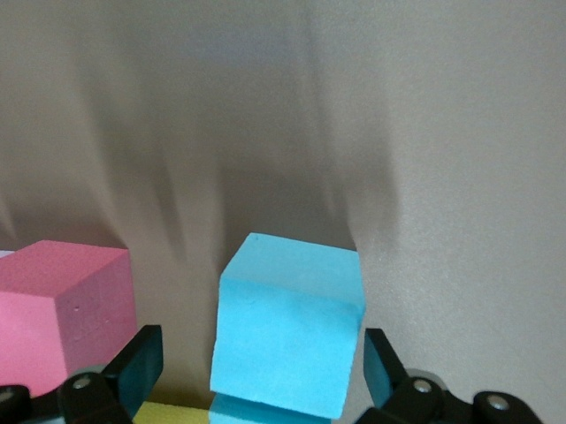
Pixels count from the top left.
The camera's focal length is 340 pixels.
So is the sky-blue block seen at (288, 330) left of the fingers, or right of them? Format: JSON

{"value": "right"}

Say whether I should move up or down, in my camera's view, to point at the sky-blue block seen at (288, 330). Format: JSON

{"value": "up"}

